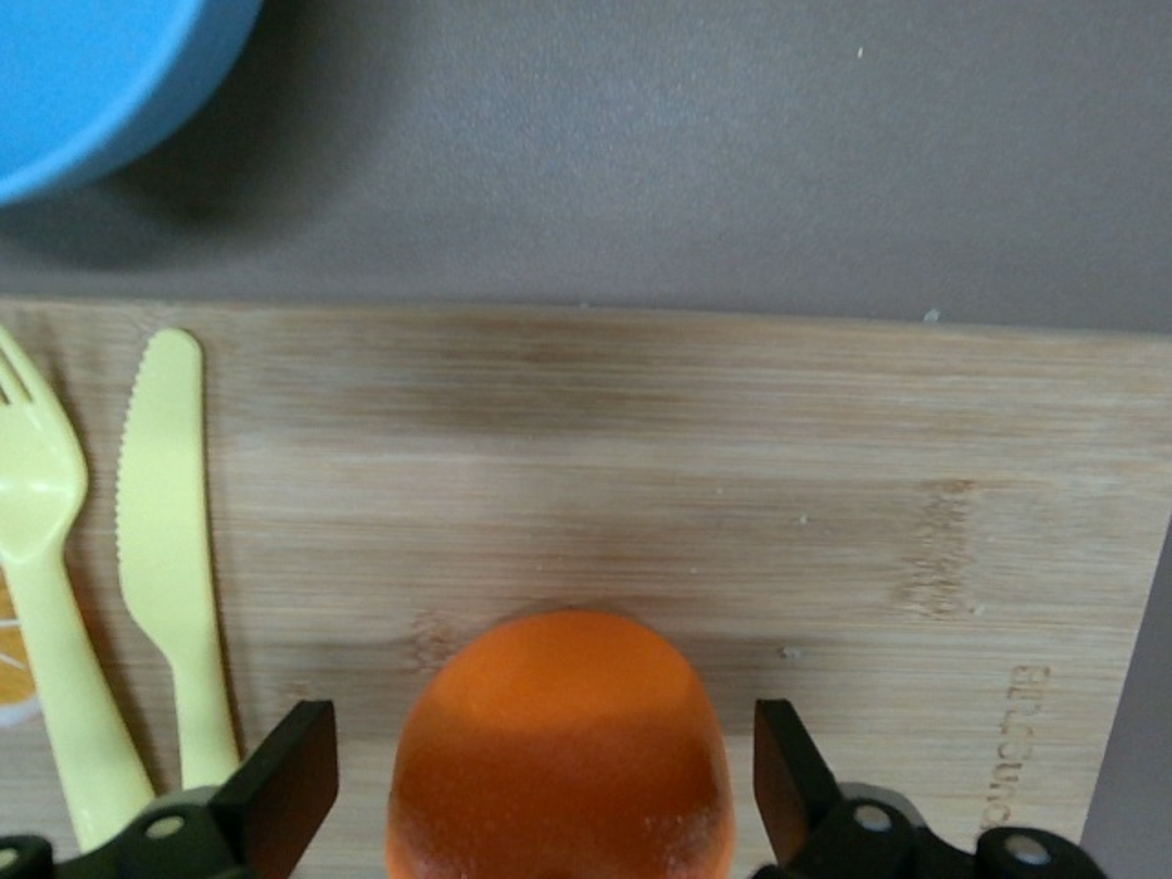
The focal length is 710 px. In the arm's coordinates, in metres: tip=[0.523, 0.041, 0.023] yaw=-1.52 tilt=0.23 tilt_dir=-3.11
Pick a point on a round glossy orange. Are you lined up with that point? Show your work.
Round glossy orange: pixel (559, 751)
Spot straight below the gripper: (551, 675)
Error right in the picture ~ 0.005 m
Error up in the picture ~ 0.017 m (measured in the arm's xy plane; from this camera angle, the point appears below the landing spot)
Picture right, in the arm's axes = (cos(yaw), sin(yaw)) = (cos(-1.52), sin(-1.52)) = (0.051, -0.999)
Picture up, in the arm's axes = (-sin(yaw), cos(yaw)) = (0.999, 0.051)
Move = error right * picture right + error up * picture up = 0.005 * (0.051, -0.999) + 0.017 * (0.999, 0.051) = (0.017, -0.004) m
New position = tip + move = (0.523, 0.041) + (0.017, -0.004) = (0.540, 0.037) m
Distance to move = sqrt(0.017**2 + (-0.004)**2) = 0.017 m
Lined up (within 0.02 m)? 0.017 < 0.02, so yes
